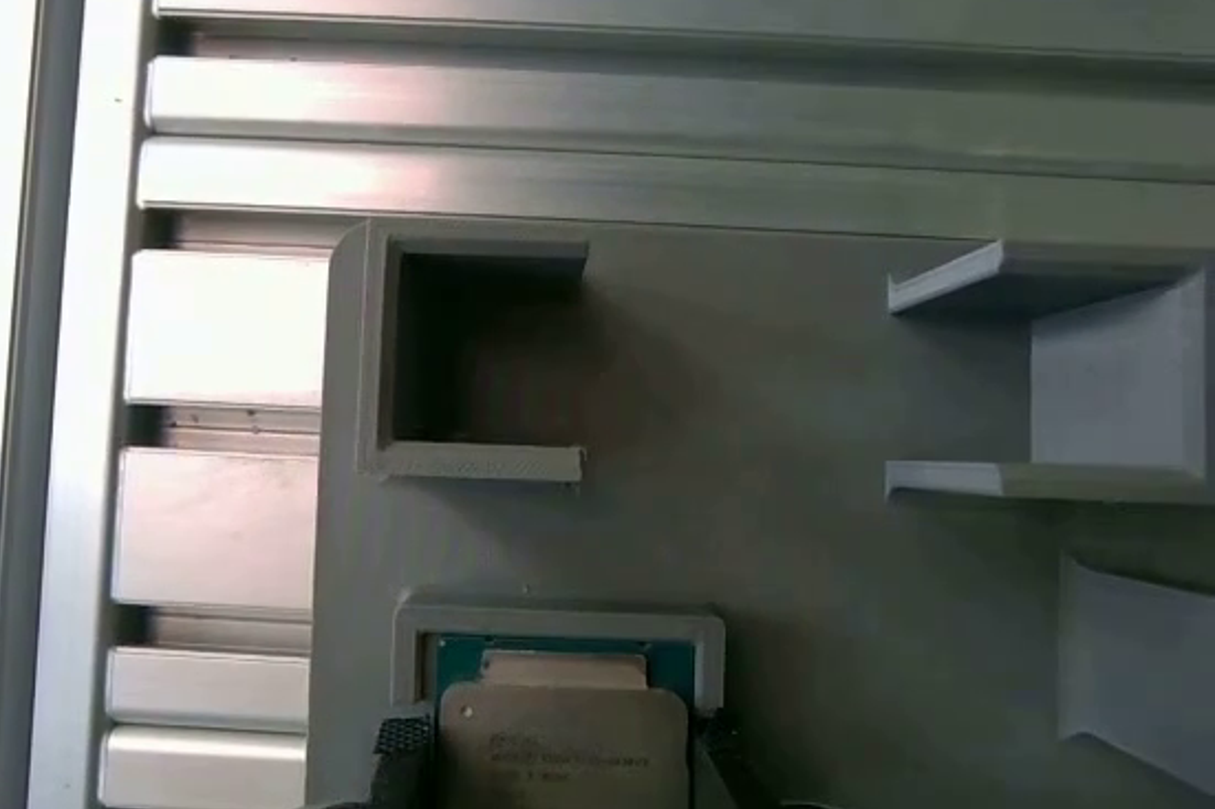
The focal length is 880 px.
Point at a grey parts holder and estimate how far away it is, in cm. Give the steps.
Position in the image: (1116, 322)
Opposite edges: (1051, 498), (1054, 247)
Size in the image = √((1054 − 1051)² + (498 − 247)²) = 251 px
True size ≈ 3.8 cm
Depth = focal length × true size / size in the image = 880 × 3.8 / 251 = 13.3 cm
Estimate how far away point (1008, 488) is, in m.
0.13
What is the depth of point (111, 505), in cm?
17.5
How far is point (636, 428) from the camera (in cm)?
16.6
